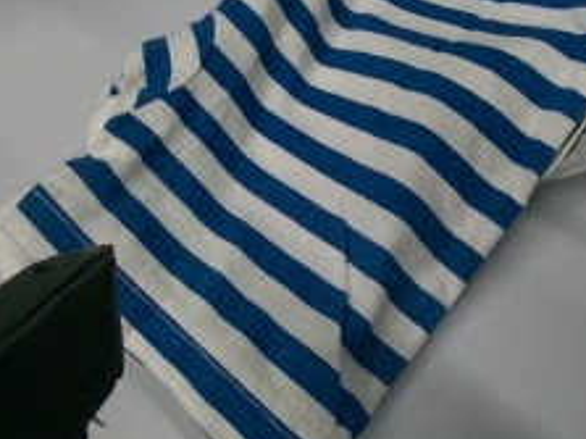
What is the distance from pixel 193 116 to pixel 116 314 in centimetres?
11.2

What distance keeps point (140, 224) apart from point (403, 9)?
12.1 cm

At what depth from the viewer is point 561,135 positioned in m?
0.155

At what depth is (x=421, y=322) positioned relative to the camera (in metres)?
0.157

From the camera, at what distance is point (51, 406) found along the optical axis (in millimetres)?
72

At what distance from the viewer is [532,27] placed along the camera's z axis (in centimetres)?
17.8

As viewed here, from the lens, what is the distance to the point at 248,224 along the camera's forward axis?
178 millimetres

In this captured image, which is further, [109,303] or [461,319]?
[461,319]

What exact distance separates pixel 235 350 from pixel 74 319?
3.14 inches

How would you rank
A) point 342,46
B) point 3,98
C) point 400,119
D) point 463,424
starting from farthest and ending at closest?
point 3,98 > point 342,46 > point 400,119 > point 463,424

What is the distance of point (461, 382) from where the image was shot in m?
0.152

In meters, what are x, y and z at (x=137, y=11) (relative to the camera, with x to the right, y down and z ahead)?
(-0.073, -0.099, 0.278)

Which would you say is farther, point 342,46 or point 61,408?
point 342,46

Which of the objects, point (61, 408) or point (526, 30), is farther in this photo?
point (526, 30)

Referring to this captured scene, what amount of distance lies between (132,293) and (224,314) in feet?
0.093

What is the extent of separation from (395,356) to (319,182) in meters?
0.058

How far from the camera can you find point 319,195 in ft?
0.581

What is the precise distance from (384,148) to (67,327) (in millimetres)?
116

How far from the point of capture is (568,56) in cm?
16.3

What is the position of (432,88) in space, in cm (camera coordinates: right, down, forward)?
(4.3, -4.0, 17.2)

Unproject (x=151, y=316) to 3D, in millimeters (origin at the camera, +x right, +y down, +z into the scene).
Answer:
(-39, 27, 164)

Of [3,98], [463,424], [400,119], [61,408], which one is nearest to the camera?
[61,408]

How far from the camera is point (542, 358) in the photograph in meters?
0.147
